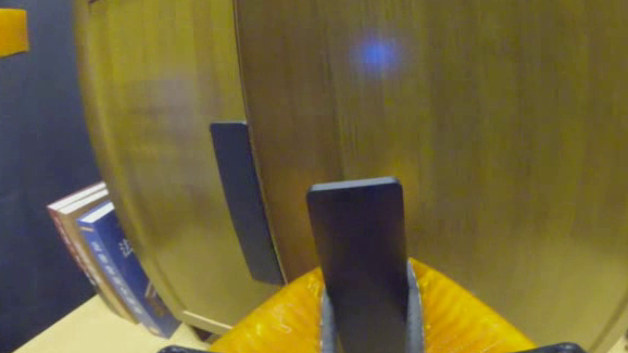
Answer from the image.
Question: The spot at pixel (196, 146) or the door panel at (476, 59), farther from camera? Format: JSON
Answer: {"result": "spot at pixel (196, 146)"}

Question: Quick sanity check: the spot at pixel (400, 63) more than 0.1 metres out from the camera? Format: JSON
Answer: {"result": true}

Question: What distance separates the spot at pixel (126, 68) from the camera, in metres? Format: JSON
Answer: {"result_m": 0.277}

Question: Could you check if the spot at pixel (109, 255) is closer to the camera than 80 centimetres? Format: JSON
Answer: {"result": true}

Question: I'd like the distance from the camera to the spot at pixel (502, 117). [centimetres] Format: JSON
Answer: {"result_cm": 12.6}

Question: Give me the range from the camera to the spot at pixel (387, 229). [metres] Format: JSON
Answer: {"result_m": 0.112}

